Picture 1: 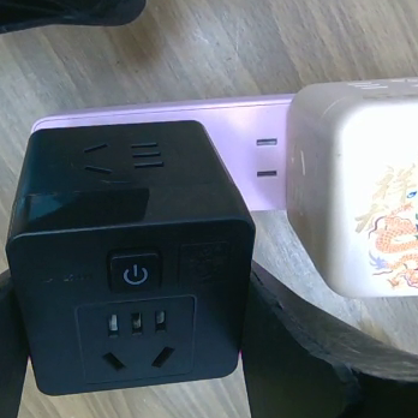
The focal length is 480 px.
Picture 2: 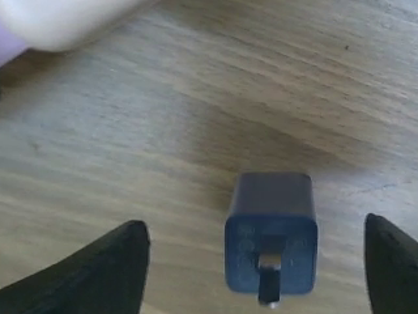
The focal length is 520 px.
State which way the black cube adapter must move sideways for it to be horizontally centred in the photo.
left
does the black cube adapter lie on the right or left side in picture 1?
left
